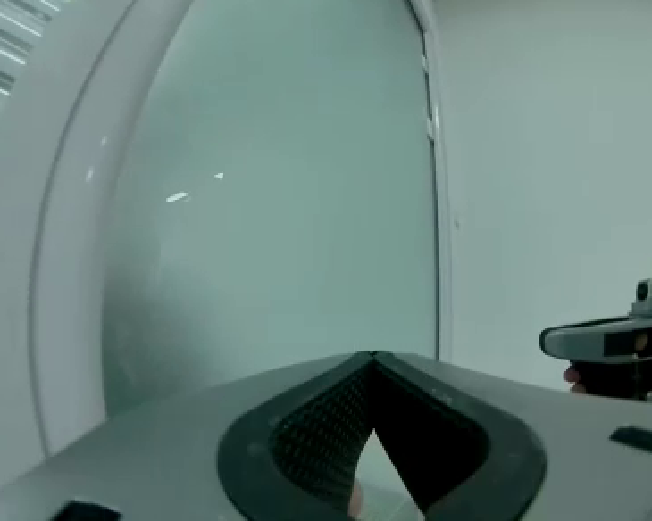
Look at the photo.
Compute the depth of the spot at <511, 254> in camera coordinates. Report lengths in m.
It's about 0.982 metres away.
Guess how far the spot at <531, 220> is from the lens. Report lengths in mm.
The spot at <531, 220> sits about 940 millimetres away.
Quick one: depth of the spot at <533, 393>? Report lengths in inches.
It's 2.5 inches away.
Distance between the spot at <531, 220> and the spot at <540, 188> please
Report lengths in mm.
About 153 millimetres, straight-line.
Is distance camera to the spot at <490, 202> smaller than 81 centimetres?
nope
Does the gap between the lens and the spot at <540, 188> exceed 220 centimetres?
nope
